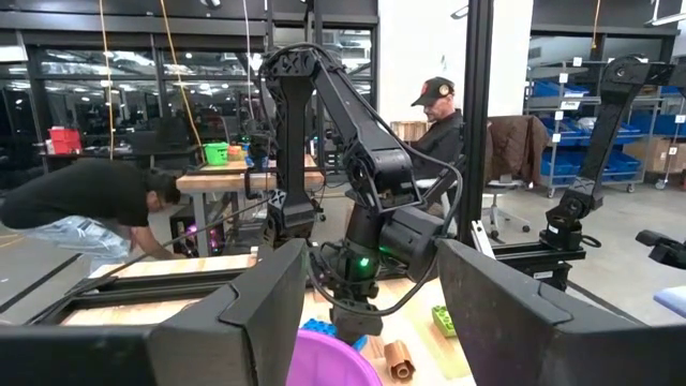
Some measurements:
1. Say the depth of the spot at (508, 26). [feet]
12.2 ft
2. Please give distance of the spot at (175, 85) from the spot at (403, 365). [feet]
14.0 ft
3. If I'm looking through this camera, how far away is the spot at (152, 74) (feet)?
12.7 ft
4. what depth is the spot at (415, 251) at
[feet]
1.2 ft
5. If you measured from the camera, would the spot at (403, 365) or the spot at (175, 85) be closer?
The spot at (403, 365)
